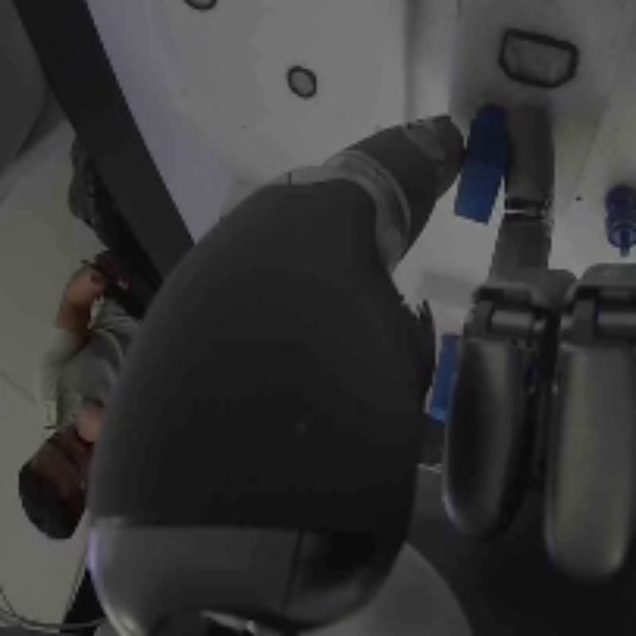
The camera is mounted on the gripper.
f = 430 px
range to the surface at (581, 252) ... 6.2in
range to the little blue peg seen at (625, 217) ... 4.8in
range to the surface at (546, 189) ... 4.5in
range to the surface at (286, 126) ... 6.6in
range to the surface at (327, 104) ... 5.9in
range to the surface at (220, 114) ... 7.1in
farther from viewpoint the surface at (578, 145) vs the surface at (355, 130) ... the surface at (355, 130)
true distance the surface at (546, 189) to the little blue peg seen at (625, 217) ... 1.5in
